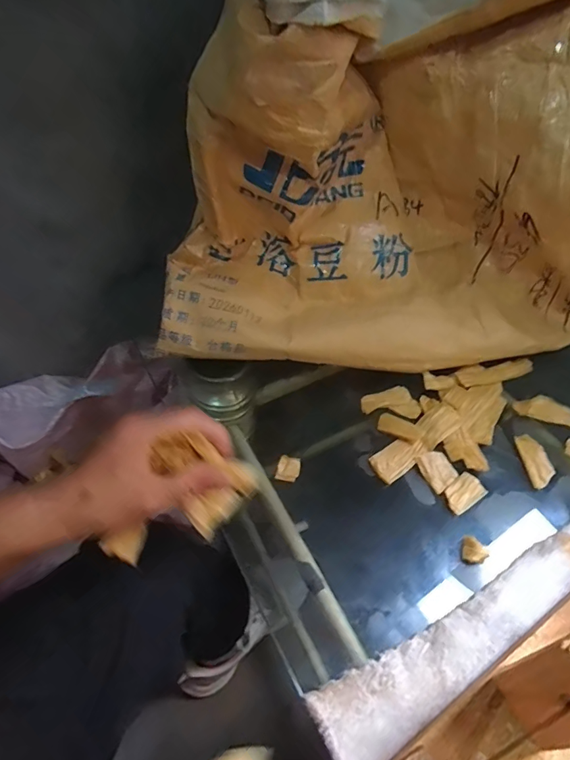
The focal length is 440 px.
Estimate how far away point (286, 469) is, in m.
0.40
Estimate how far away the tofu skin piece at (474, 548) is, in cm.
35.8
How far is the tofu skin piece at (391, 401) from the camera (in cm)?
45.3
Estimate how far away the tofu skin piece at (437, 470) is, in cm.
40.2
